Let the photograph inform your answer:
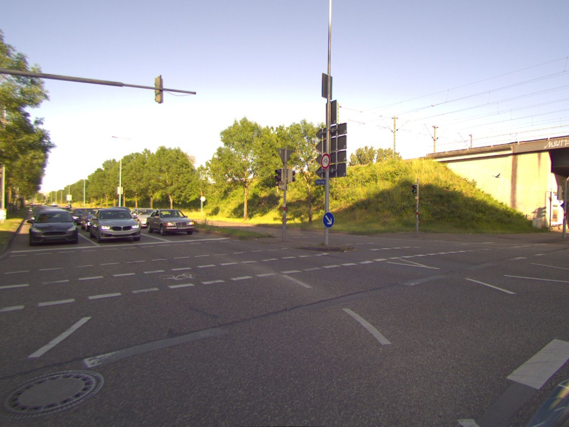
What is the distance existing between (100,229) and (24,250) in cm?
293

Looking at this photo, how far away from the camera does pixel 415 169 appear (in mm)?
33867

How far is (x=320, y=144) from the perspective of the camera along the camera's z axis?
14.4 metres

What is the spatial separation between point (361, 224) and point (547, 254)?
49.1 feet

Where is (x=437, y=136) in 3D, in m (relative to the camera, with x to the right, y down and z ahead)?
(25.17, -12.25, 57.95)

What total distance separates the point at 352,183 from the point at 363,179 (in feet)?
5.44

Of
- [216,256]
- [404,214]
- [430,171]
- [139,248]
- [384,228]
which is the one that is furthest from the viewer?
[430,171]

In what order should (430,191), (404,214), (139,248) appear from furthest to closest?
(430,191)
(404,214)
(139,248)

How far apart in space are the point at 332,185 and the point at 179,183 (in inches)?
976

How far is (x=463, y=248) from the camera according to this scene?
1387cm

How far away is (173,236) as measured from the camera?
18.6 meters

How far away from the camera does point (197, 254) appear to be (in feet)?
37.8

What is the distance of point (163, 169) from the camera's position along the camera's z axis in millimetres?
52523

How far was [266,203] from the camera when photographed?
48184 mm

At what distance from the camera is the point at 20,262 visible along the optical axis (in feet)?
33.4

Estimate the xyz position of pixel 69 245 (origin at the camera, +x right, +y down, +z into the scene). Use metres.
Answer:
(-8.83, 1.27, 14.57)

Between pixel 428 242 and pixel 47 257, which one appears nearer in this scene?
pixel 47 257

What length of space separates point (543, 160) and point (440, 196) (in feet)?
27.3

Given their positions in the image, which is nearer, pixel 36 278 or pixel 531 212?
pixel 36 278

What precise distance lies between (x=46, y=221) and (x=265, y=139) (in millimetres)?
22764

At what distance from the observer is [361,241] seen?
16.3 metres

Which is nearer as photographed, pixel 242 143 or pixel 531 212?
pixel 531 212

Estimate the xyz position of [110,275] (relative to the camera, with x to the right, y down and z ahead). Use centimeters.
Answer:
(-399, 136, 810)
